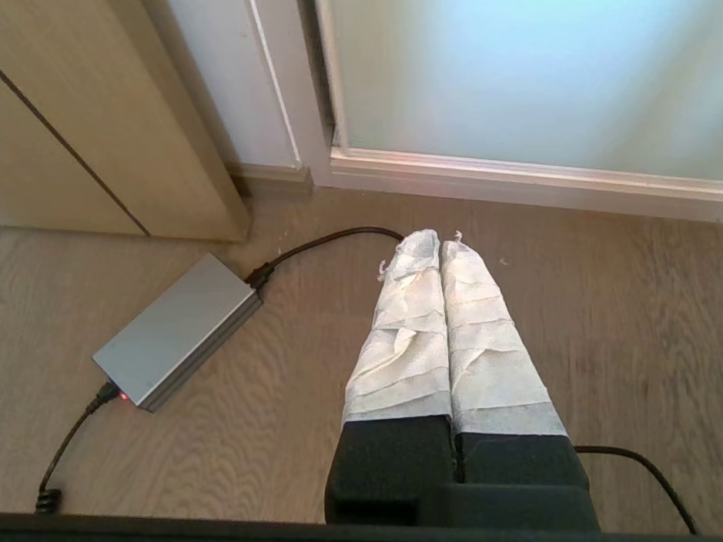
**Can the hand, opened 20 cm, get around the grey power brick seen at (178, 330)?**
yes

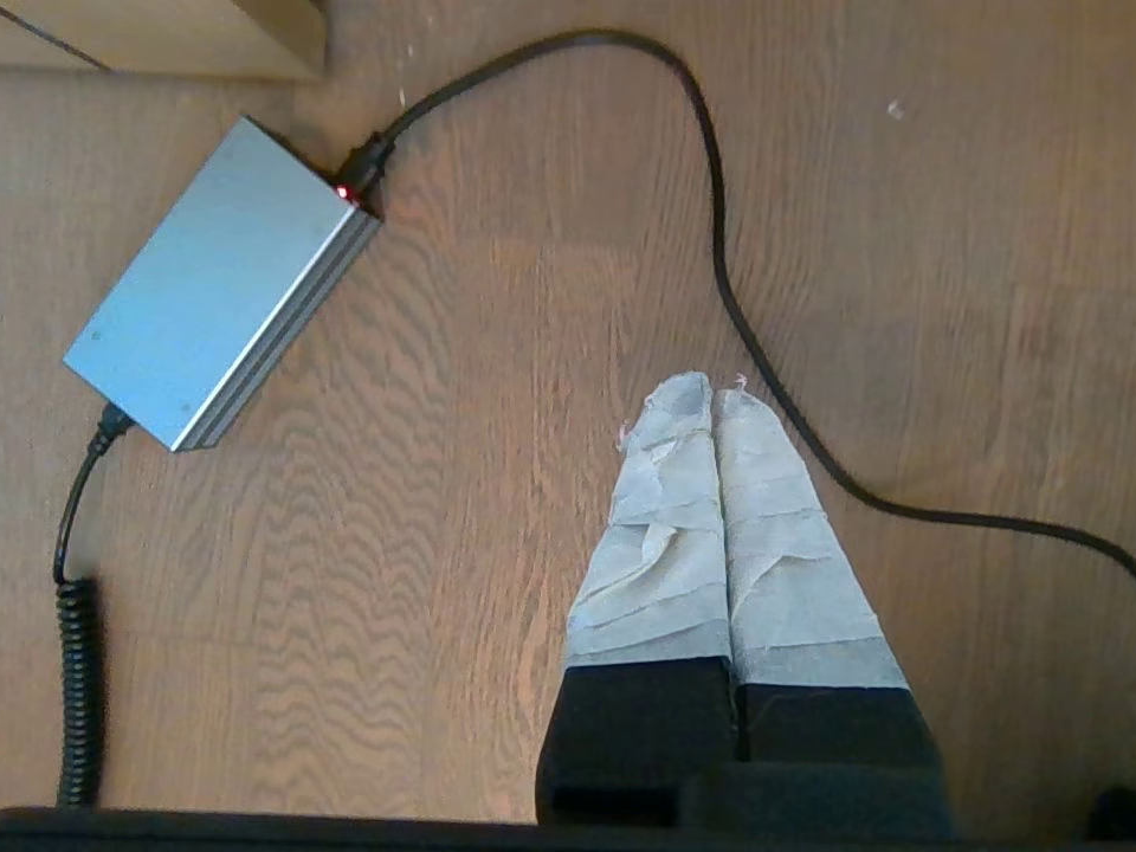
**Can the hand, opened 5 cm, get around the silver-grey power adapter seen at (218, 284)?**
no

